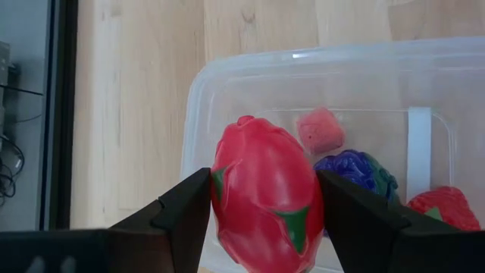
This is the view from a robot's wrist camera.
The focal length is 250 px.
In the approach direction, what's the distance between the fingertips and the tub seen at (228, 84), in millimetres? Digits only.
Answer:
91
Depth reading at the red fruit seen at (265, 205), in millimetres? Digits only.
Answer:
83
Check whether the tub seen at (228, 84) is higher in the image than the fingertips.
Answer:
yes
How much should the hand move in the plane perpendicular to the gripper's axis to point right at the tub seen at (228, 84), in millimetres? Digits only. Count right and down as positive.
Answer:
(-23, -31)
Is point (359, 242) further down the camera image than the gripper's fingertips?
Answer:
yes
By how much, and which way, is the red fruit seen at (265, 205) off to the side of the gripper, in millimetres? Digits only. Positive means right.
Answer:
-3
